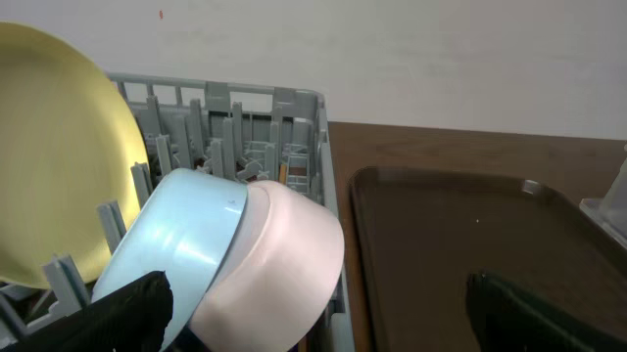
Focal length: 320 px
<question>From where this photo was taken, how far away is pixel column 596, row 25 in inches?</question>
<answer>approx. 21.6 inches</answer>
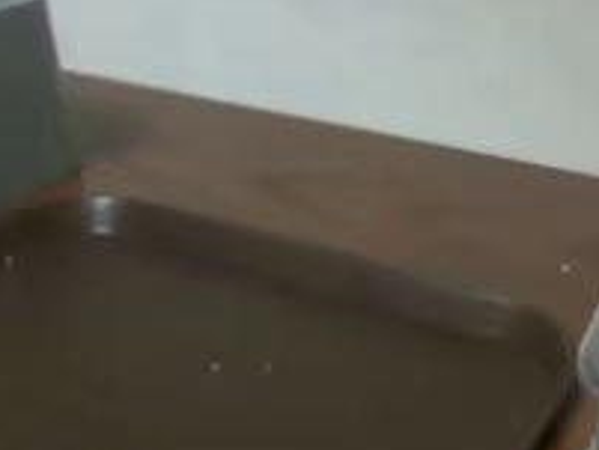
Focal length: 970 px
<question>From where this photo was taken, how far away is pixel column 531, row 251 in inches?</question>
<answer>approx. 20.3 inches</answer>
